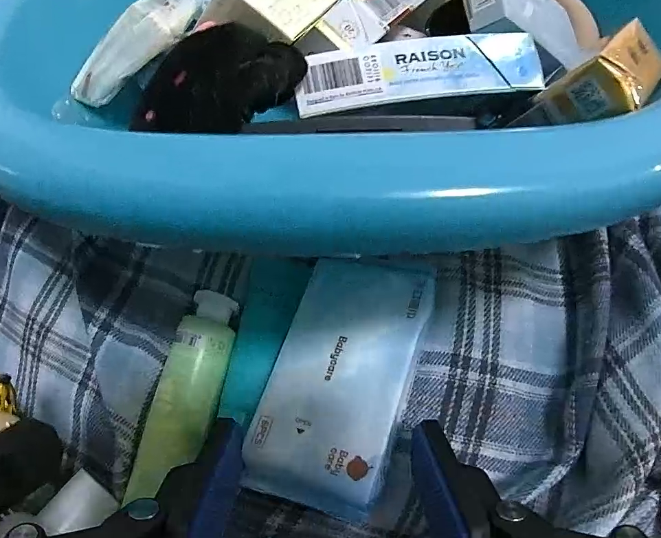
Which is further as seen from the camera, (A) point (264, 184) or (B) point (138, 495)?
(B) point (138, 495)

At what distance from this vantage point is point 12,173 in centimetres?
7.1

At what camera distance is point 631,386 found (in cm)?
10.3

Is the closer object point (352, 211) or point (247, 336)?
point (352, 211)

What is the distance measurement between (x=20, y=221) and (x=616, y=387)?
0.862 ft

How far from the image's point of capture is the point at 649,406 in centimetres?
9.5

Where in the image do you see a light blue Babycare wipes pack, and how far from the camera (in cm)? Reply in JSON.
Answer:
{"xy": [342, 384], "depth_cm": 11.7}

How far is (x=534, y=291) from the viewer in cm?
14.2

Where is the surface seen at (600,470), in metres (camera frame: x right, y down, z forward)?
(0.078, 0.055, 0.092)

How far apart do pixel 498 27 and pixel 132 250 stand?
0.169 m

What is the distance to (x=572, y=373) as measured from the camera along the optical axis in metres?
0.123

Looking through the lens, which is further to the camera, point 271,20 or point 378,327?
point 271,20

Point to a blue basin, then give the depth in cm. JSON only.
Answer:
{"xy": [325, 198], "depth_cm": 6.5}

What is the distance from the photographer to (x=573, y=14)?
16.5 cm

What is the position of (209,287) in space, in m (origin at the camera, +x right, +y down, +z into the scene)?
(-0.045, 0.006, 0.152)

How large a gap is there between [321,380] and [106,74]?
0.523 feet

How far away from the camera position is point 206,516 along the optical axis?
75 mm

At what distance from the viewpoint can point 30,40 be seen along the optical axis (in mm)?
134

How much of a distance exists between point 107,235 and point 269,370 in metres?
0.071

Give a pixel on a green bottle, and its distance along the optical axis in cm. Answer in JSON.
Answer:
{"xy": [187, 391], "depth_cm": 12.6}
